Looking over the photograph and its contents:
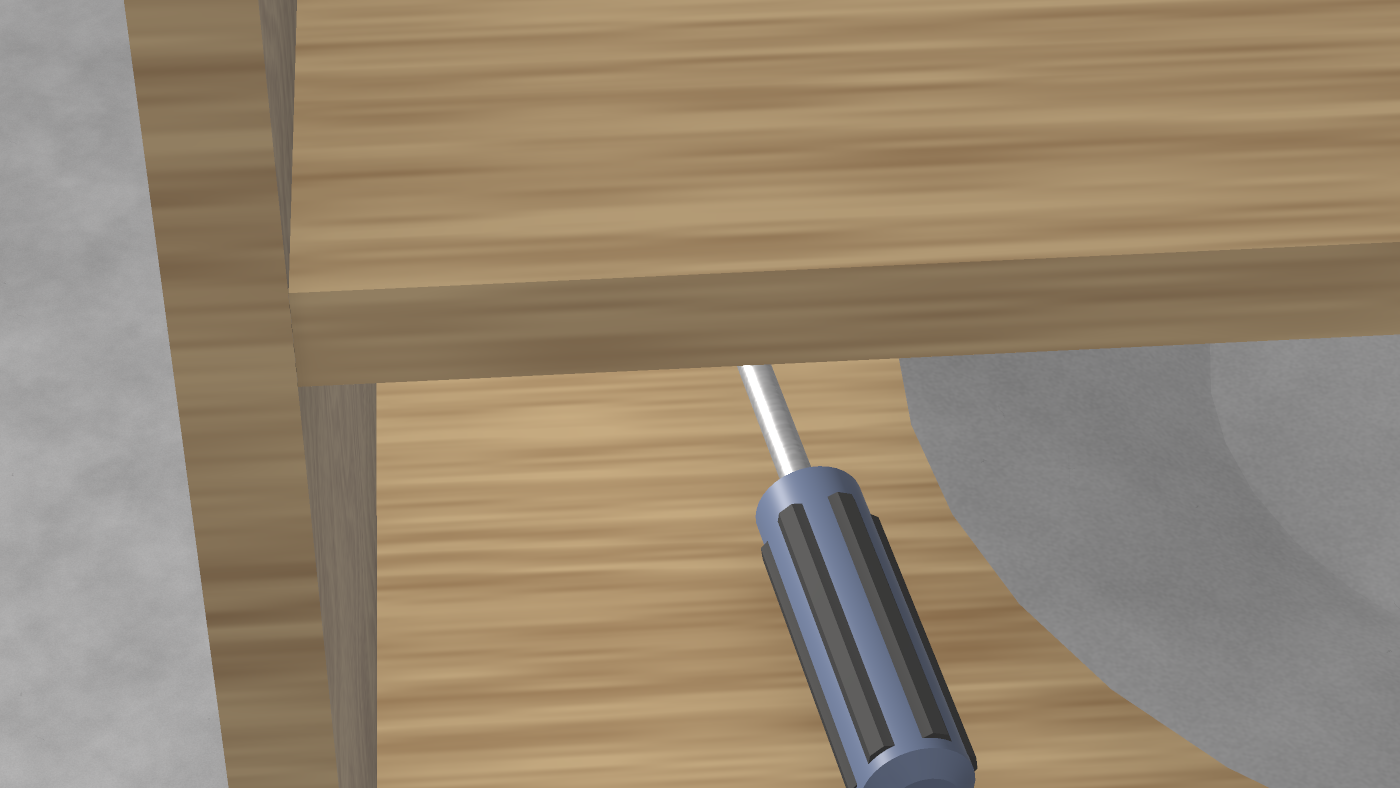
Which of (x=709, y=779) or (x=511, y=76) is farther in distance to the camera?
(x=709, y=779)

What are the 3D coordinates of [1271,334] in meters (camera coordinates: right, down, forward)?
(0.060, -0.006, 0.365)

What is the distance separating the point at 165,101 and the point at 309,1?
6.0 cm

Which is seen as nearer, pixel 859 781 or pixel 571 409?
pixel 859 781

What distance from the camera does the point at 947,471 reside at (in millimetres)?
526

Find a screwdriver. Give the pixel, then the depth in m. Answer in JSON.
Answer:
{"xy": [852, 618], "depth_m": 0.499}

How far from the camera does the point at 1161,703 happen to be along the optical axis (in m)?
0.488

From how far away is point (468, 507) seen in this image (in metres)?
0.542

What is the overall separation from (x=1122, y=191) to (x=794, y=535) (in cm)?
15.8

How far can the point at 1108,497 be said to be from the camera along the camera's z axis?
20.74 inches

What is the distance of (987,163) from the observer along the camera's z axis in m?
0.368

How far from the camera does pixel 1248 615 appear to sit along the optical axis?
0.508 meters

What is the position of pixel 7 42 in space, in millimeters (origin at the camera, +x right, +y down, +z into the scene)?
(-446, -227, 2221)

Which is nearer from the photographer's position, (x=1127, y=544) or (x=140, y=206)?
(x=1127, y=544)

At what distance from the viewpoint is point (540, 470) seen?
1.800 feet

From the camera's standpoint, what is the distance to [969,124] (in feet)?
1.225

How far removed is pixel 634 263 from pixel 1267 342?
23.3cm
